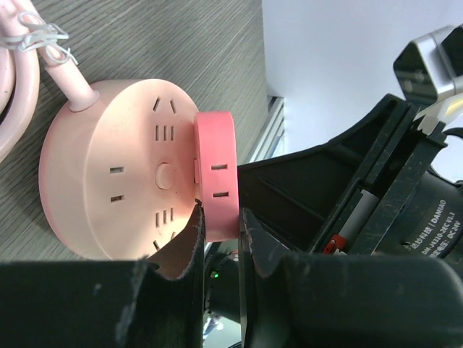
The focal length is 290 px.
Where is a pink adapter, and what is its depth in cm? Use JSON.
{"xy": [127, 162], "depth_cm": 13.5}
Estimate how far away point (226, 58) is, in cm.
26.7
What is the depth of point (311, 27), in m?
0.379
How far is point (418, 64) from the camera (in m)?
0.167
